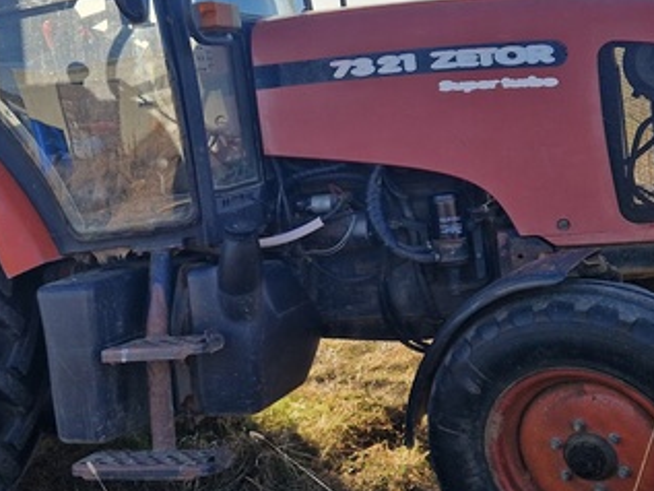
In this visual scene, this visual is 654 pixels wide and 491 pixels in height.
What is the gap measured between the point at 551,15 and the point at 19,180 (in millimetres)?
1497

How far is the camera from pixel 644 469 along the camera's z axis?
2.65 metres

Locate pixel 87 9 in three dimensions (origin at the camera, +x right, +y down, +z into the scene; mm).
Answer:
(-657, -651, 2950)

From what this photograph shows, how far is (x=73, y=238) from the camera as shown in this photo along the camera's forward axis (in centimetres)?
301

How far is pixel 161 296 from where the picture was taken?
9.67ft

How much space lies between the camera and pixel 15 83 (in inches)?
117

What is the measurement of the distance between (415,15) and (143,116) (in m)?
0.79

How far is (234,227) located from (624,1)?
1176 mm

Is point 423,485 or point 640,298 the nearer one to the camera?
point 640,298

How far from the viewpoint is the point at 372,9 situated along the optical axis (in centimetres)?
310

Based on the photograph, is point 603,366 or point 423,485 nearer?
point 603,366

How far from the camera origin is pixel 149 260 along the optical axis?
10.0 feet

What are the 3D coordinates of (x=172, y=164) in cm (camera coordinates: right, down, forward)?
(-43, -22, 298)

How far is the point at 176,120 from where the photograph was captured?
9.68 feet

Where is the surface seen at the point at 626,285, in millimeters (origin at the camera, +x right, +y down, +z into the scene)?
(689, 92, 2701)

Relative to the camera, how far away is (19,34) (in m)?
2.98

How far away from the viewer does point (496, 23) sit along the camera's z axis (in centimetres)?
296

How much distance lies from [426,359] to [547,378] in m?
0.31

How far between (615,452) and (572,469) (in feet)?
0.35

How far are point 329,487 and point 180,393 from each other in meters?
0.60

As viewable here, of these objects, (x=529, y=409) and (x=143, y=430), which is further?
(x=143, y=430)
